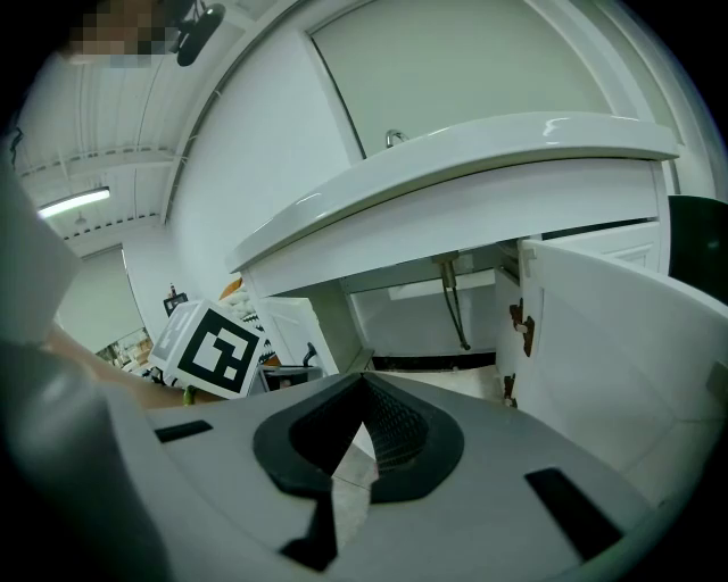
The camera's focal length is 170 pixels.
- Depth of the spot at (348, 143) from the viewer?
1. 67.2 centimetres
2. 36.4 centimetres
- 1
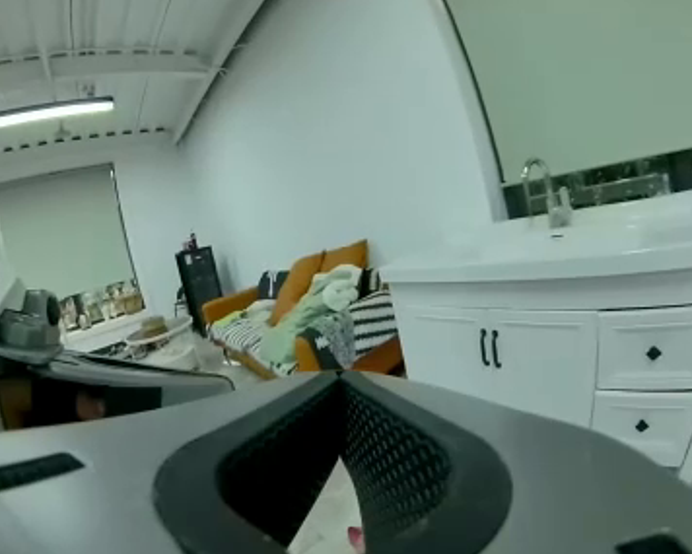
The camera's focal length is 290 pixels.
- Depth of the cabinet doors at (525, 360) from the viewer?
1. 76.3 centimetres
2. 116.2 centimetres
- 1
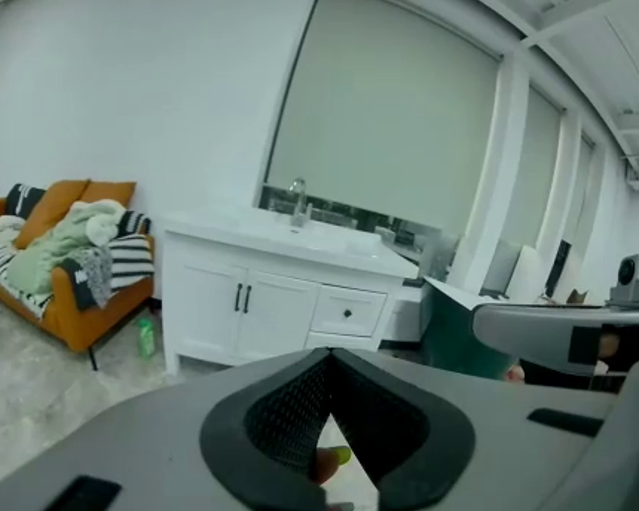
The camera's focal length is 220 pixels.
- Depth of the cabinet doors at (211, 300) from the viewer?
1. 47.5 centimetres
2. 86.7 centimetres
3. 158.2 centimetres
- 2
